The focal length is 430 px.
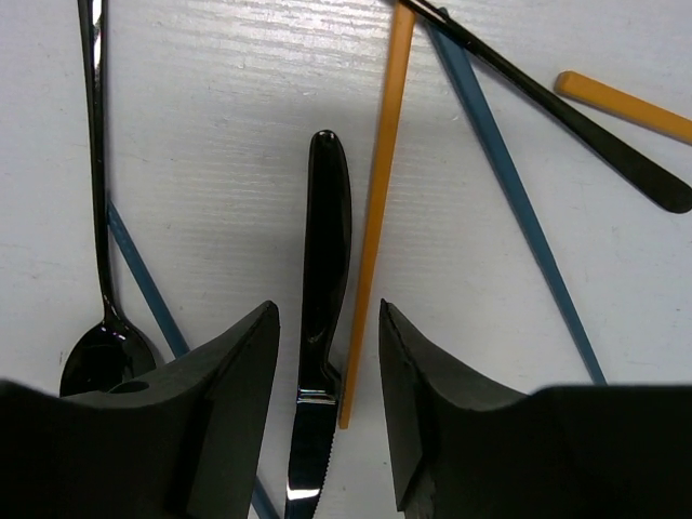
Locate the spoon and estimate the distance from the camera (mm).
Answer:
(102,216), 154 mm

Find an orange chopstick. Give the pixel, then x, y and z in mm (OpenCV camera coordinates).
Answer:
(378, 216), at (12, -19, 160)

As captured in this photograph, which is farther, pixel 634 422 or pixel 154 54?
pixel 154 54

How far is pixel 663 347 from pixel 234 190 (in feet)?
0.658

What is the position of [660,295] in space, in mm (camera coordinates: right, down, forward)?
(136, 13, 181)

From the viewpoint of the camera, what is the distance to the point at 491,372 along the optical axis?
192 mm

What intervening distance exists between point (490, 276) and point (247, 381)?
0.369 feet

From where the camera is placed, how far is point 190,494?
0.229 feet

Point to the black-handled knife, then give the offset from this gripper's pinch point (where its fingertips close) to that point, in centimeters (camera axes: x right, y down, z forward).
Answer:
(324, 249), offset (-0.2, -2.3, 1.0)

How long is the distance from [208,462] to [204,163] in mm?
108

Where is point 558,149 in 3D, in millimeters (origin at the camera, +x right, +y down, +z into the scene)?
(78, -43, 155)

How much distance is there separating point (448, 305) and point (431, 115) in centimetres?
7.6

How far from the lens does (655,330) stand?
0.188 meters

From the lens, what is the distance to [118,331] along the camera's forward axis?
6.60 inches

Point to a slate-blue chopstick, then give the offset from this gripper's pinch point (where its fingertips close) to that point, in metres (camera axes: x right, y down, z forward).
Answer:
[508,195], offset (0.068, -0.043, 0.011)

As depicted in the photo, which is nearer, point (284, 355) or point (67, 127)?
point (67, 127)

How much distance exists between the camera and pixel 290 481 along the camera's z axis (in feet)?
0.672

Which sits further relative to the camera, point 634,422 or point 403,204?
point 403,204

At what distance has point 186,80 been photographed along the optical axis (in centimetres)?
14.1

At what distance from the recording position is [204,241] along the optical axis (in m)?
0.162

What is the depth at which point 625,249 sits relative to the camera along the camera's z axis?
172 millimetres
